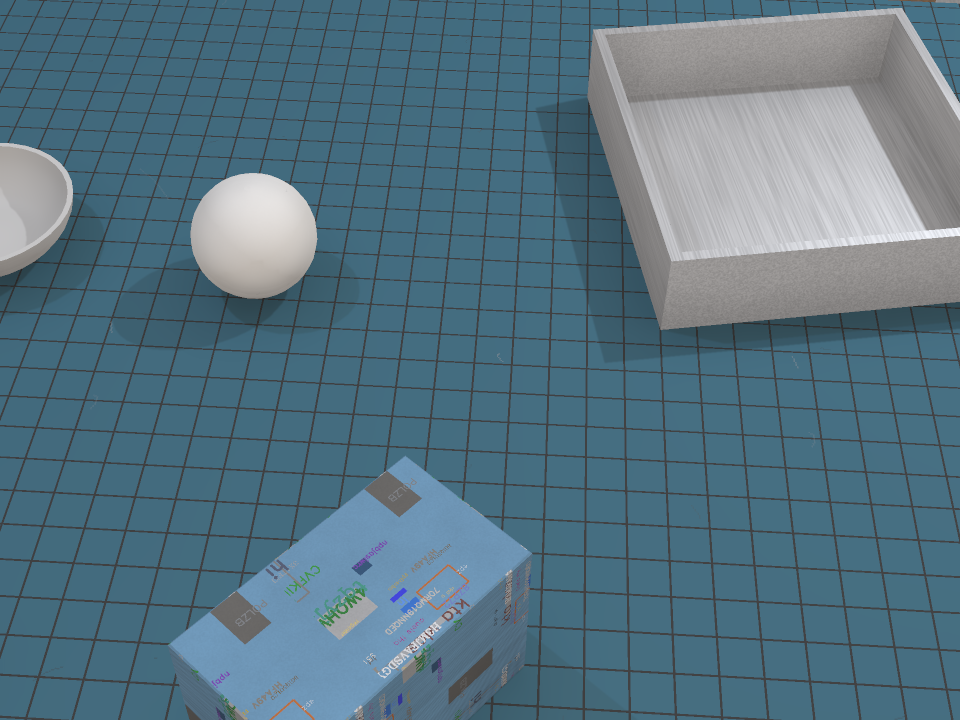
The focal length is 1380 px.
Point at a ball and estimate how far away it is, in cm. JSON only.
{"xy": [253, 235], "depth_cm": 70.7}
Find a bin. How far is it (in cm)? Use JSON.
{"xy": [782, 164], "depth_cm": 83.3}
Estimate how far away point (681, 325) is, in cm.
74.2
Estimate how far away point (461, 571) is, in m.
0.534
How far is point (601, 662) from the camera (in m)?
0.606
